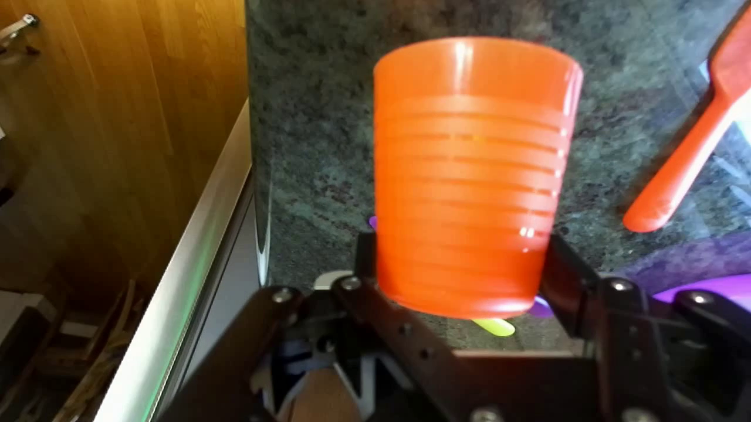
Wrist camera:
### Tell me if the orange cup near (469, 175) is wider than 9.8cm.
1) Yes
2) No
2

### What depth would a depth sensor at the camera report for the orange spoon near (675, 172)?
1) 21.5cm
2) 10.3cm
1

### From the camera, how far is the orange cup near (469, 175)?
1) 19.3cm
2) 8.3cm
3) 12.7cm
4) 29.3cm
3

